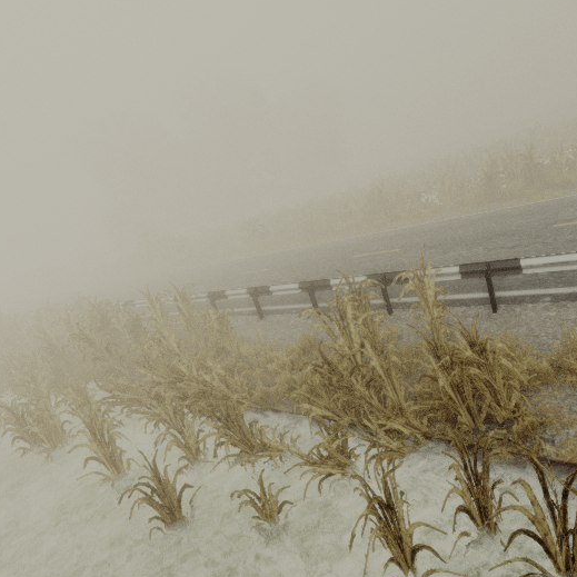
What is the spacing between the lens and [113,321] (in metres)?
11.6

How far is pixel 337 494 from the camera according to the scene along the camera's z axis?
206 inches

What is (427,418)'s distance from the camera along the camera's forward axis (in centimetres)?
471

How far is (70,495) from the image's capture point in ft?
23.8

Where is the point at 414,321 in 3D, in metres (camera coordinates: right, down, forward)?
(2.62, 0.67, 7.44)

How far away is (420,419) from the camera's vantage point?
4.71 meters

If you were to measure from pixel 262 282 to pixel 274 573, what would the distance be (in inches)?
386

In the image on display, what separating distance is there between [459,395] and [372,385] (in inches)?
62.1

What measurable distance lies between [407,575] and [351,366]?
2.56m

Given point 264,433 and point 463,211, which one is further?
point 463,211

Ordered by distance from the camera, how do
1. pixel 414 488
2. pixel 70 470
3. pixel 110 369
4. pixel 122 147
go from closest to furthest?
pixel 414 488, pixel 70 470, pixel 110 369, pixel 122 147

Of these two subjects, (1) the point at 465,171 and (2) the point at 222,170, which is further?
(2) the point at 222,170

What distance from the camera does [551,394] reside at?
179 inches

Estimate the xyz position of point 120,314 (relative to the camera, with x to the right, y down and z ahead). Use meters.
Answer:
(-5.29, 0.76, 11.33)

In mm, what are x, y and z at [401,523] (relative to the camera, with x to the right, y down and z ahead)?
(1017, 2087, 3314)

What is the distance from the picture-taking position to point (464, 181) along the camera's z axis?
1688cm

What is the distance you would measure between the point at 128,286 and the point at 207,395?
70.5ft

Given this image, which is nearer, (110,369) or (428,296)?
(428,296)

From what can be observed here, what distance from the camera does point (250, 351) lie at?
7.66 meters

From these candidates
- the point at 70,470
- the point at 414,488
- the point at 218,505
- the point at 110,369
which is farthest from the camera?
the point at 110,369
